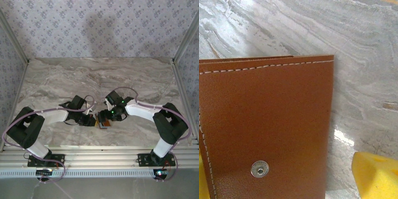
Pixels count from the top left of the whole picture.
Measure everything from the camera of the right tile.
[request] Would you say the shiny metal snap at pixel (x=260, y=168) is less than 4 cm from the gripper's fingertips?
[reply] Yep
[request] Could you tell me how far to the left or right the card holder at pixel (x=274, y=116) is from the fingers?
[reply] Approximately 0.5 cm left.
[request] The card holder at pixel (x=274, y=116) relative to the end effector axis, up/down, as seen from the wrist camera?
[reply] A correction of 3.1 cm up.
